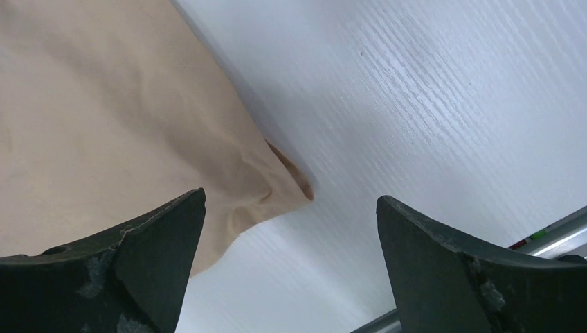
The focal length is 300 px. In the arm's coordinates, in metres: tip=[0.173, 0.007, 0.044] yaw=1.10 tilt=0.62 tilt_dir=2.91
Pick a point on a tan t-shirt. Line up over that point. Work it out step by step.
Tan t-shirt: at (129, 131)
Going straight down, the gripper lands at: (300, 178)
Error right in the picture ≈ -0.111 m
Error up in the picture ≈ 0.026 m
Picture right, in the arm's axes = (cos(yaw), sin(yaw)) = (cos(1.10), sin(1.10)) = (0.454, 0.891)
Picture up, in the arm's axes = (-sin(yaw), cos(yaw)) = (-0.891, 0.454)
Move = error right × picture right + error up × picture up = -0.111 × (0.454, 0.891) + 0.026 × (-0.891, 0.454) = (-0.074, -0.087) m
Goal = tip + move = (0.173, 0.007) + (-0.074, -0.087) = (0.099, -0.080) m
Length of the move = √((-0.074)² + (-0.087)²) = 0.114 m
Lined up before moving (within 0.02 m)? 0.114 ≥ 0.02, so no
